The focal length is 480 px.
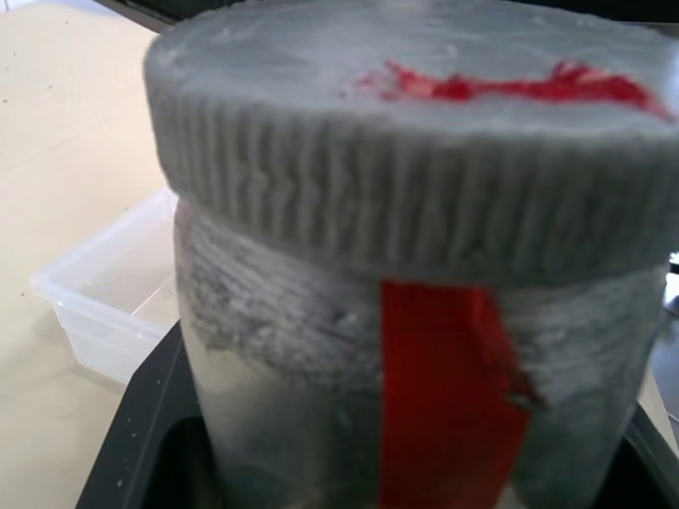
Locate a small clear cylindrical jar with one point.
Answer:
[424, 402]

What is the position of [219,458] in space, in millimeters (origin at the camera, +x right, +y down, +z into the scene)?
(-16, 26, 62)

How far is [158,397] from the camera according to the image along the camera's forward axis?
2.50 inches

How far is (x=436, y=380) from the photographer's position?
0.05 m

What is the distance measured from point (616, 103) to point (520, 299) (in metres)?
0.02

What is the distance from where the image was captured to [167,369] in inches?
2.66

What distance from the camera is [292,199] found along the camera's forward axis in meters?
0.05

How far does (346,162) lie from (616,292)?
0.04 meters

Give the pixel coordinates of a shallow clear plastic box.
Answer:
[106, 305]

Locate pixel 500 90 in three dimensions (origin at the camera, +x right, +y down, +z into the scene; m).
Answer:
(0.017, -0.018, 0.052)

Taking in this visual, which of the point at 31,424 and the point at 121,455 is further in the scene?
the point at 31,424

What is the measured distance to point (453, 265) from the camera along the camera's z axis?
0.05 metres

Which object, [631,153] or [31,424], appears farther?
[31,424]

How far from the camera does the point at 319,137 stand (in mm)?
46

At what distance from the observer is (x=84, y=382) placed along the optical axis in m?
0.20

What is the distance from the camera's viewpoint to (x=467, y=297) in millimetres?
51

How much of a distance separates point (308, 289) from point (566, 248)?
28mm

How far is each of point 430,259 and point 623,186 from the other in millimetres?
20
